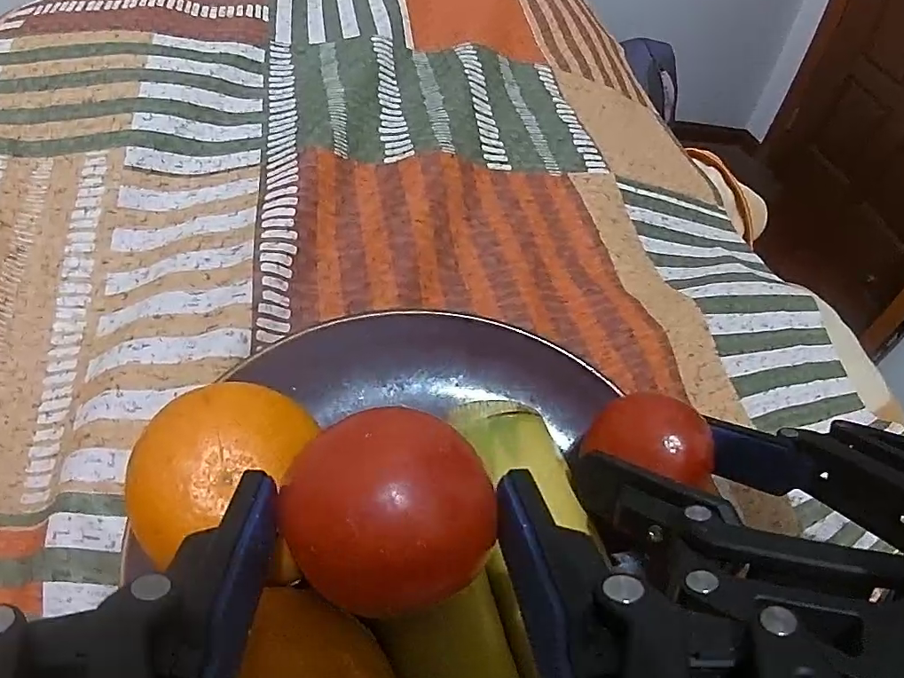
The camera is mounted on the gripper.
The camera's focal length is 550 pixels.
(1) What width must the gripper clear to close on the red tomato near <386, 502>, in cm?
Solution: I'd estimate 4.3 centimeters.
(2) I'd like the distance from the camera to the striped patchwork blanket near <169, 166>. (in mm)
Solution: That's 262 millimeters.
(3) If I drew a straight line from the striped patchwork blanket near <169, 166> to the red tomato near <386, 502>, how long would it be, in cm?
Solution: roughly 23.4 centimeters
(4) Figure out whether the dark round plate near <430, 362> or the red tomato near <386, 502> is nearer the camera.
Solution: The red tomato is nearer.
